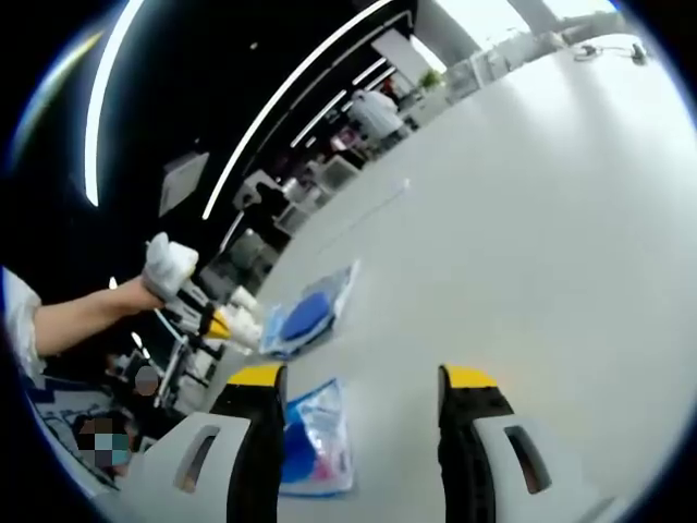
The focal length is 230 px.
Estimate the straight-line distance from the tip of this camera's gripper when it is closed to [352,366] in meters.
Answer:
0.078

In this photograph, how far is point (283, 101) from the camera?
3.622m

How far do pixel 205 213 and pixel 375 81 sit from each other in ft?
15.418

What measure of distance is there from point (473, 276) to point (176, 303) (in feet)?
1.267

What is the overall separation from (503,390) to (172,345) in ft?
2.695

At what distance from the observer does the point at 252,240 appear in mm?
4242

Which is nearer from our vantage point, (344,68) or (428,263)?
(428,263)

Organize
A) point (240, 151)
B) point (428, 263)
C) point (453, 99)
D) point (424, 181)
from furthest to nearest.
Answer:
1. point (240, 151)
2. point (453, 99)
3. point (424, 181)
4. point (428, 263)

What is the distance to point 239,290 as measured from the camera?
751 mm

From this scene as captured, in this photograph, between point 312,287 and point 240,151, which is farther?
point 240,151

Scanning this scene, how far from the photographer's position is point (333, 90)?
380.0cm

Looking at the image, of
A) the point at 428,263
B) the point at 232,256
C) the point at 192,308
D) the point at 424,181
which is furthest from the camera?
the point at 232,256

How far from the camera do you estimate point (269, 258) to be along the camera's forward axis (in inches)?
169.23

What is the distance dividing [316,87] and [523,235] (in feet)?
17.278

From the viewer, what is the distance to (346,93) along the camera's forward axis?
12.495ft

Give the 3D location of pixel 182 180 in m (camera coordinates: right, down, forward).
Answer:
(-2.517, -1.216, 2.401)

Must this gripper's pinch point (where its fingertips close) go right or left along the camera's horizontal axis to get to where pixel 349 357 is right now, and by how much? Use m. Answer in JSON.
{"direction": "left", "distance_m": 0.021}

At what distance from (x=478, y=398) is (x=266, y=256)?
15.262 feet

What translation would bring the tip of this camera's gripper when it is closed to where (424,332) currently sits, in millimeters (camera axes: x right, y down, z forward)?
(38, -5, 36)

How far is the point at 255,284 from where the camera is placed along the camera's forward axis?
4390mm

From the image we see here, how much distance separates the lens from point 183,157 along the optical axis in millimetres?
2258

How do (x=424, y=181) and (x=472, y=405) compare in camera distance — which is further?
(x=424, y=181)

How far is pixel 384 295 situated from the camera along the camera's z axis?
237 mm

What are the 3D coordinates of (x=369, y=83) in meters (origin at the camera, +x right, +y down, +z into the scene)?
(0.234, -4.050, 3.943)

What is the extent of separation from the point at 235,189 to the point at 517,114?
5065mm

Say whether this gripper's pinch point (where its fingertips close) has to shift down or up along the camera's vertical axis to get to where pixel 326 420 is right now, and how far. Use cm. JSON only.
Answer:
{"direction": "down", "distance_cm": 5.5}

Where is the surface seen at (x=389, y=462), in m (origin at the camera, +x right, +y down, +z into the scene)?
(0.019, 0.121, 0.103)
